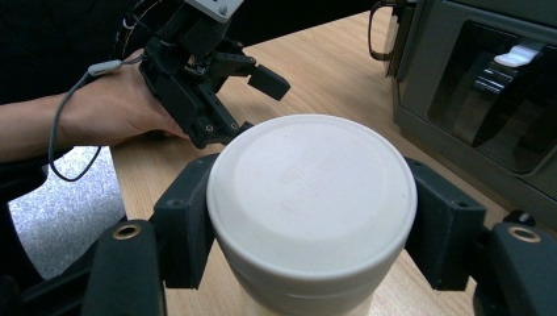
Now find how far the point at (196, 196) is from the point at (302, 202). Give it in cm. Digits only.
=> 2.9
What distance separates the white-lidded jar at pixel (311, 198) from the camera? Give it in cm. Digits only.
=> 7.8
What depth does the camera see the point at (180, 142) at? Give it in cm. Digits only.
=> 29.2
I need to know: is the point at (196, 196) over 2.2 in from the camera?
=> yep
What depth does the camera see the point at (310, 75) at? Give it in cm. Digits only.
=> 37.8
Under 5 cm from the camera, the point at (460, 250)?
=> nope
